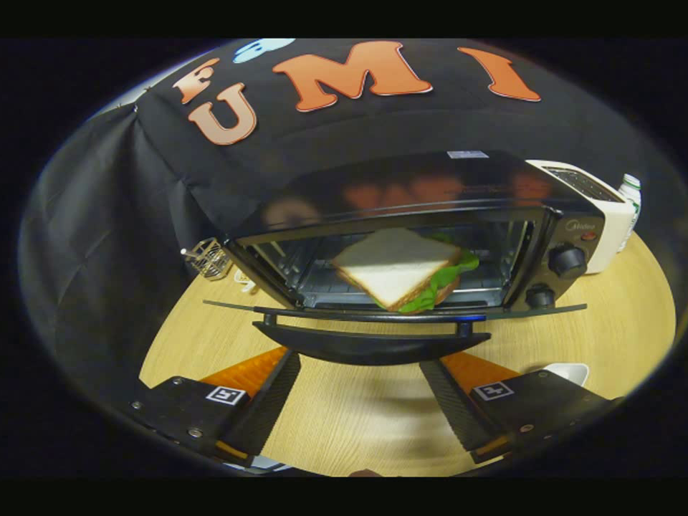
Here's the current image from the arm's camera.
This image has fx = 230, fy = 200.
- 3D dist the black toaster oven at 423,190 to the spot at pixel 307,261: 8.1 in
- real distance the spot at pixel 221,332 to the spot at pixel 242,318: 2.4 in
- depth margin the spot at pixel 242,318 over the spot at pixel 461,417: 13.6 in
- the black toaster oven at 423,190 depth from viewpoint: 7.3 in
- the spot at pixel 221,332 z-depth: 15.8 in
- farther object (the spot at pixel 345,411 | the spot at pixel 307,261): the spot at pixel 307,261
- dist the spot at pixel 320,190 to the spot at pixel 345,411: 11.7 in
